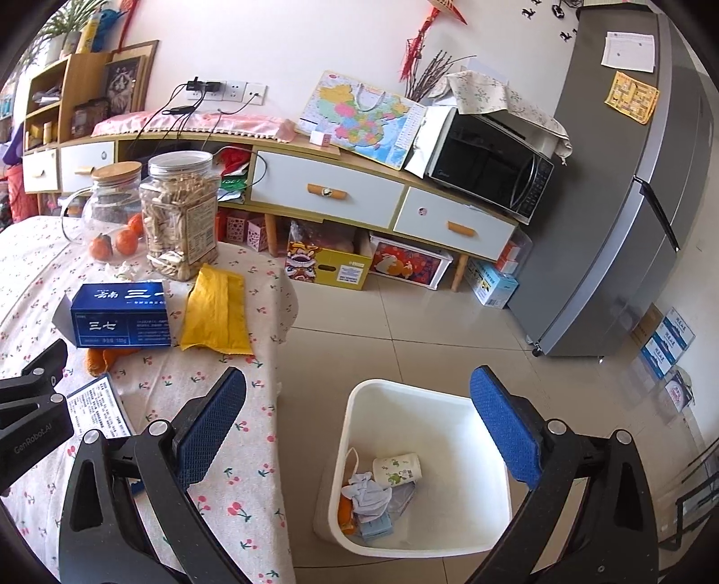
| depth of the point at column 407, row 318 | 93.0 centimeters |
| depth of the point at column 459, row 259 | 117.4 centimeters |
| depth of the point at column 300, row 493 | 41.6 centimeters |
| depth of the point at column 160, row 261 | 29.4 centimeters |
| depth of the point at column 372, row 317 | 87.9 centimeters |
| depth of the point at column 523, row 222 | 92.7 centimeters |
